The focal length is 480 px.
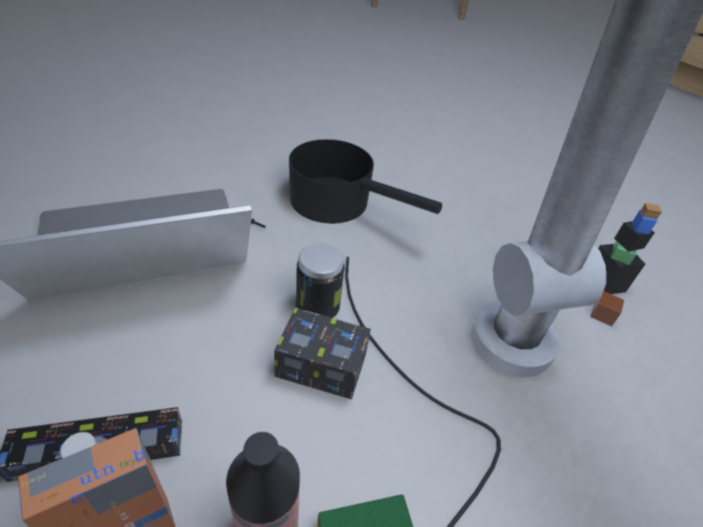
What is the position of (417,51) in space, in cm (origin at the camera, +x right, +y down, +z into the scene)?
(23.9, -76.3, 171.9)

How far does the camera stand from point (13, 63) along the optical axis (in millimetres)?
1349

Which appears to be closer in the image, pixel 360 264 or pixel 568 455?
pixel 568 455

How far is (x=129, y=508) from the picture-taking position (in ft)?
1.48

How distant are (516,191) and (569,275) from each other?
0.53m

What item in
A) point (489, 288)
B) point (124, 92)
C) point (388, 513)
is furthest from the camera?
point (124, 92)

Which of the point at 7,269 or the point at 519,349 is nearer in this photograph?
the point at 7,269

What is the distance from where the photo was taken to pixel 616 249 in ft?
2.70

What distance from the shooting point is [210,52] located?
60.59 inches

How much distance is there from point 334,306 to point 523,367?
0.30 meters

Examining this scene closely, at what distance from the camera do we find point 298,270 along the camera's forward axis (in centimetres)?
71.6

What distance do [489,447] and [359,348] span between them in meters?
0.22

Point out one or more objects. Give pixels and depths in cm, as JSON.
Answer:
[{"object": "block", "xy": [651, 211], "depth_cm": 77.1}, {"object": "cube", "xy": [632, 237], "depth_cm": 80.2}]

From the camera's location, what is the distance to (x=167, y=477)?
0.57 meters

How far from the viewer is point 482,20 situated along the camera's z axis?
6.790ft

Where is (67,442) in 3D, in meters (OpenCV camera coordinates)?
(-0.282, 0.177, 0.474)

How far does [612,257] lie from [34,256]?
0.89 metres

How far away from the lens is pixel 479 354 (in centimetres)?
74.6
